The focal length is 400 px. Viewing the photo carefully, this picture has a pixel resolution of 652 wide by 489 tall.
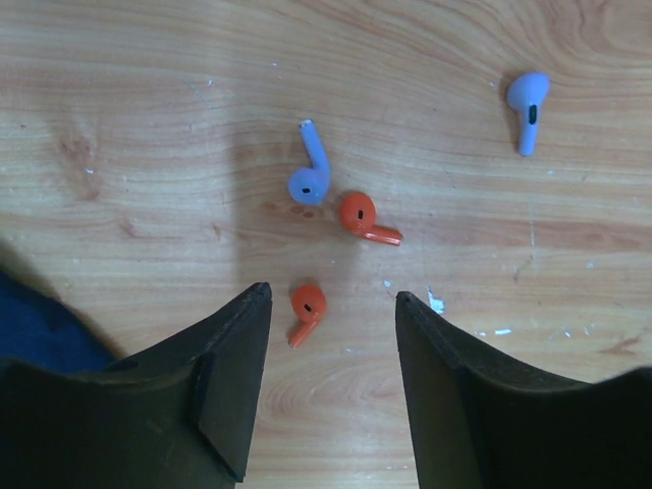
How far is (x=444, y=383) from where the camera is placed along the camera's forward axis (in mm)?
77

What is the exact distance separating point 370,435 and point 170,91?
196 mm

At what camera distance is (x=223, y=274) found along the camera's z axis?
0.583 ft

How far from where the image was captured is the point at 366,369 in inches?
8.04

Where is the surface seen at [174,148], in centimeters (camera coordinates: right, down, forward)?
(-6.2, -4.0, 15.7)

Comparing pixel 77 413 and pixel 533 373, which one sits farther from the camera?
pixel 533 373

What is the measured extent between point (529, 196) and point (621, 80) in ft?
0.195

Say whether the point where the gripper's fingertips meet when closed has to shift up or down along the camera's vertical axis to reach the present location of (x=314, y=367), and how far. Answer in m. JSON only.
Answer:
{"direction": "down", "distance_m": 0.041}

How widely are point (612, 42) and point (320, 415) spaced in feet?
0.714

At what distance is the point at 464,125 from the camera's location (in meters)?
0.167

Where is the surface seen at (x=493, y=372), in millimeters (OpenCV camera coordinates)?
(30, 23, 74)

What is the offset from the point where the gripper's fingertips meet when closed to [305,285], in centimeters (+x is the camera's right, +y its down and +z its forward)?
(-1.2, -0.1, 3.3)

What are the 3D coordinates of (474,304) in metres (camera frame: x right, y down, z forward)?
(0.071, 0.028, 0.198)

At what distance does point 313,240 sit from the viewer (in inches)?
6.97

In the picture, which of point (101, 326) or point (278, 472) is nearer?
point (101, 326)

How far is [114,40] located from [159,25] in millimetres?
17

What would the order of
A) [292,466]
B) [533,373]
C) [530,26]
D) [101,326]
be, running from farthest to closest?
[292,466]
[101,326]
[530,26]
[533,373]

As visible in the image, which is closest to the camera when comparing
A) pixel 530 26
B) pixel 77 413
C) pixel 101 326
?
pixel 77 413

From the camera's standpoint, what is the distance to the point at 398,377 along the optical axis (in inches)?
8.20

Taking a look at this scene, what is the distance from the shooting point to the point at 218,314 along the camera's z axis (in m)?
0.112

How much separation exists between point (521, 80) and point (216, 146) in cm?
12.3

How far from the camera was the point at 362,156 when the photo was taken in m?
0.166

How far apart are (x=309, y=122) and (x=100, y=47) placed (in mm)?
79

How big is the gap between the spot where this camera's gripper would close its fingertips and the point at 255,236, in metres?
0.047

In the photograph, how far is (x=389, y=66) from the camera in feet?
0.510

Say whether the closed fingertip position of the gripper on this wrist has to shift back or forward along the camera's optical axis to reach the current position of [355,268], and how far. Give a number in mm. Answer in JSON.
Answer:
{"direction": "forward", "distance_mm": 34}

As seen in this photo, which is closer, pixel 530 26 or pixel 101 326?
pixel 530 26
